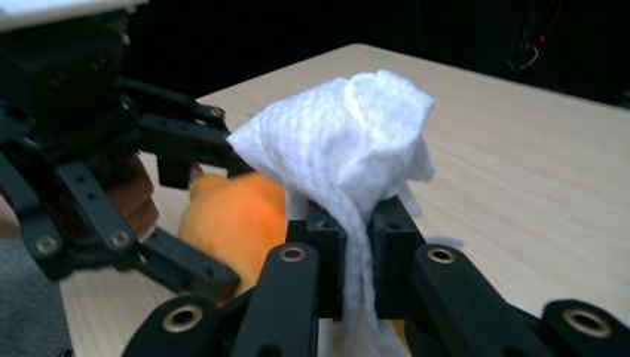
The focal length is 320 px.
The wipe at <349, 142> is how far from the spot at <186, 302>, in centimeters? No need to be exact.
5 cm
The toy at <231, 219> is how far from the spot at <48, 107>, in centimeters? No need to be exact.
10 cm
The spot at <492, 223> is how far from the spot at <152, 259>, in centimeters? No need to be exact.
26 cm
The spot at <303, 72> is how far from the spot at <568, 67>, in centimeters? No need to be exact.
167 cm
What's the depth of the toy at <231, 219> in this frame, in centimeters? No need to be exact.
12 cm
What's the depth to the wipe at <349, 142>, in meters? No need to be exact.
0.09 m
